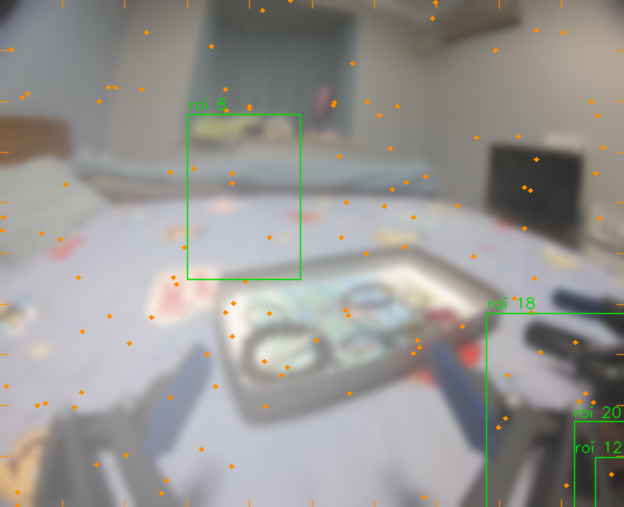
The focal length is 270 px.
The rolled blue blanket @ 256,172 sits 108.4 centimeters from the camera.
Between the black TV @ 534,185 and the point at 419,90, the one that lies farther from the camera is the point at 419,90.
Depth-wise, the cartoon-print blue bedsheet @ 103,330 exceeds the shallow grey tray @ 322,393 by 5.1 centimeters.
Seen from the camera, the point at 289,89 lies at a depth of 251.3 centimeters.
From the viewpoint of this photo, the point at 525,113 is 121.7 centimeters away.
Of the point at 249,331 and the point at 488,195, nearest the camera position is the point at 249,331.
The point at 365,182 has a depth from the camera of 118.0 centimeters.
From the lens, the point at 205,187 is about 100.9 centimeters away.
